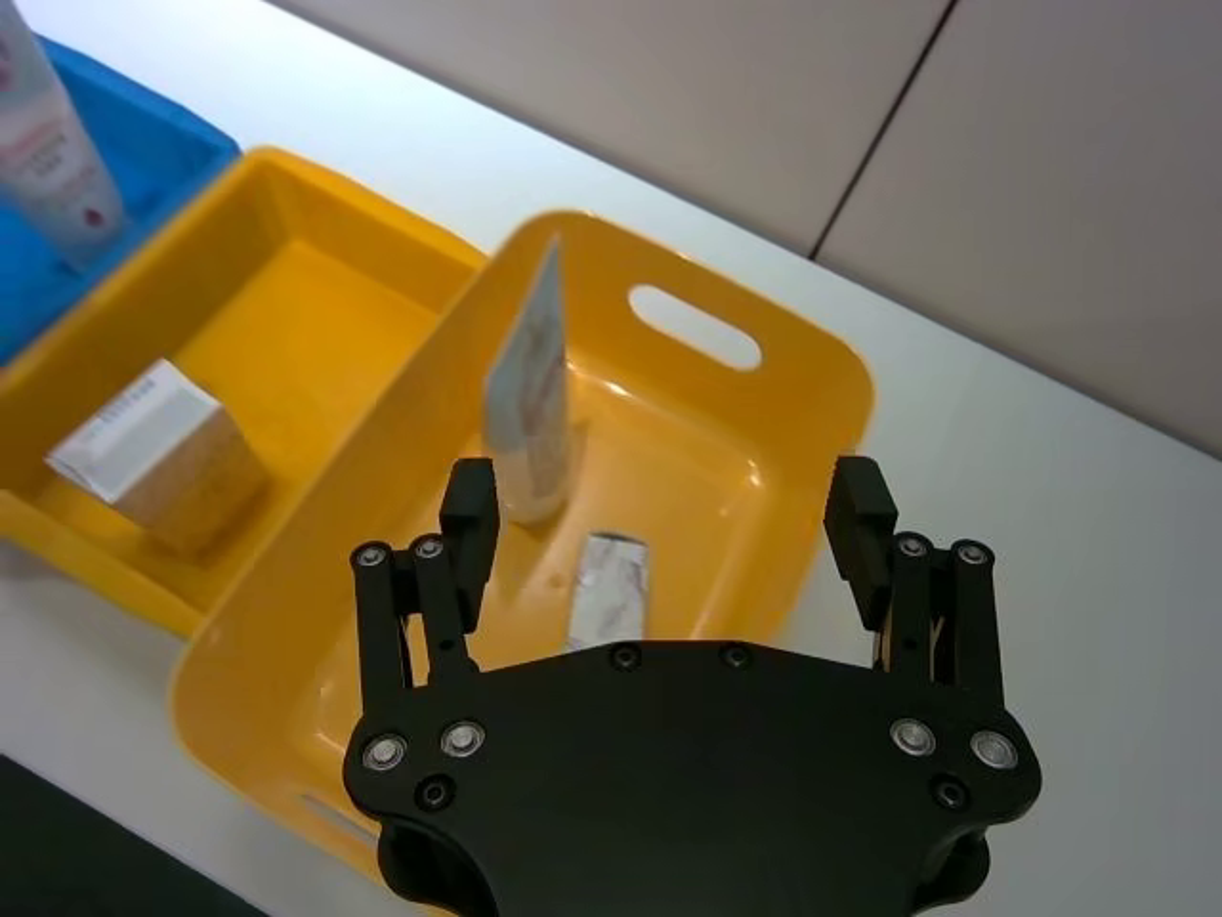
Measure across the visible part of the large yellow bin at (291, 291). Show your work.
Real size ~ 24.2 cm
Edges: (54, 562), (349, 179)
Apparent size = sqrt((349 - 54)**2 + (562 - 179)**2) = 483 px
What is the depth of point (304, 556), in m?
0.319
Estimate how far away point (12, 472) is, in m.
0.376
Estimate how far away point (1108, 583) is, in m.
0.462
